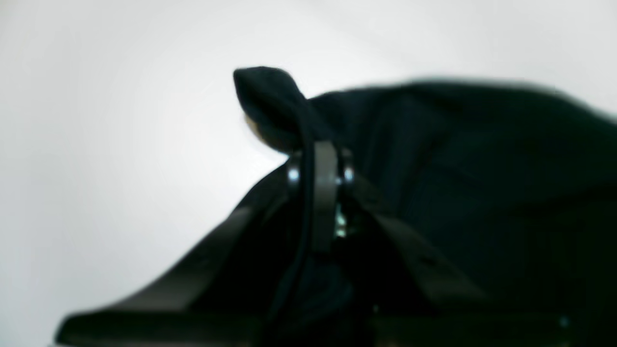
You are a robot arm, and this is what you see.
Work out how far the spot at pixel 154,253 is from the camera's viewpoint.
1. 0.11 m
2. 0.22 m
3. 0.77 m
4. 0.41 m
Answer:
1
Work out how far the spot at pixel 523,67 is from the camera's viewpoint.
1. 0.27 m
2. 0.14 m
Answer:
2
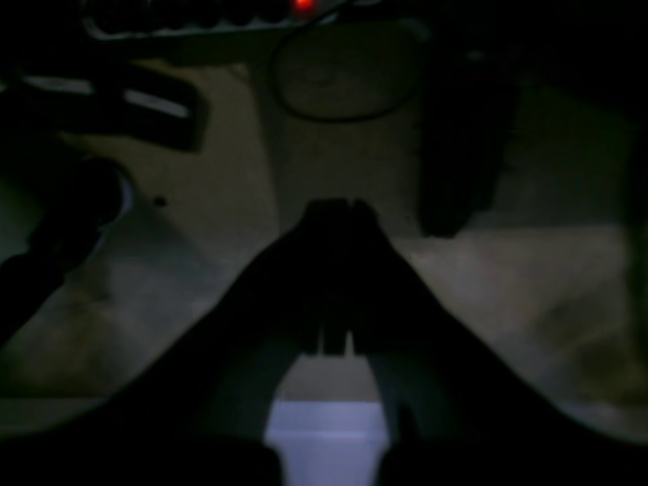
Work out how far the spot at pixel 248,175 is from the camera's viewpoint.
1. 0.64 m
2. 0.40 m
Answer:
1
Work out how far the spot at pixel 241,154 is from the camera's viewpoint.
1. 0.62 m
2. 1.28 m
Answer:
1
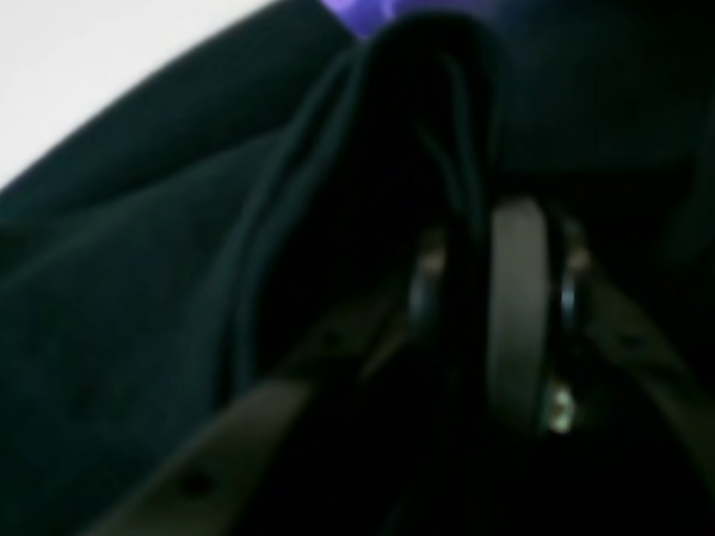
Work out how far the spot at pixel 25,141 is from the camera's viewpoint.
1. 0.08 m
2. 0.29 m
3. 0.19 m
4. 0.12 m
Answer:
3
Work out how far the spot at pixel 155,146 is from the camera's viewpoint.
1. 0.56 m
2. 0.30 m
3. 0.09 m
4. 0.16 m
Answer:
4
